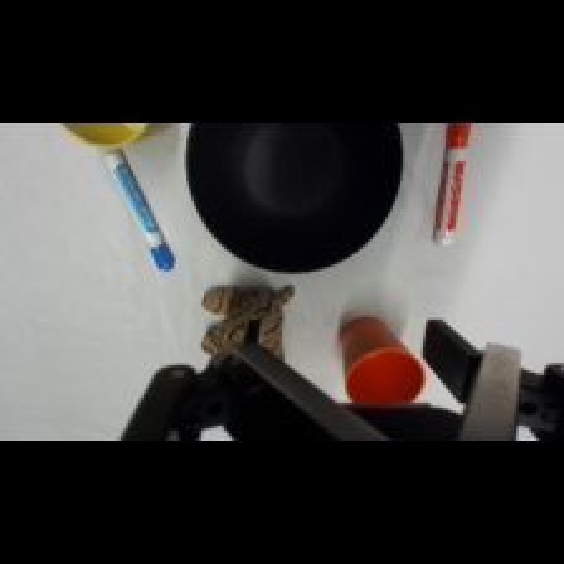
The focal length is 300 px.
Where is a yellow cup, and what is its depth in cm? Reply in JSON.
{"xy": [101, 137], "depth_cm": 23.8}
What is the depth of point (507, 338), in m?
0.380
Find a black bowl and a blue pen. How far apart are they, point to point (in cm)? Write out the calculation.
Black bowl: at (290, 197), depth ≈ 31.1 cm
Blue pen: at (122, 174), depth ≈ 29.0 cm
Offset across the image ≈ 16.2 cm
Depth offset = 31.1 − 29.0 = 2.1 cm
Total distance = √(offset across the image² + depth offset²) = √(16.2² + 2.1²) = 16.3 cm
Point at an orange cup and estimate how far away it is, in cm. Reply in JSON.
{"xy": [381, 371], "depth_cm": 35.9}
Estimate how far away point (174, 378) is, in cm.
9.9
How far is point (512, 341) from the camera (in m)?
0.381
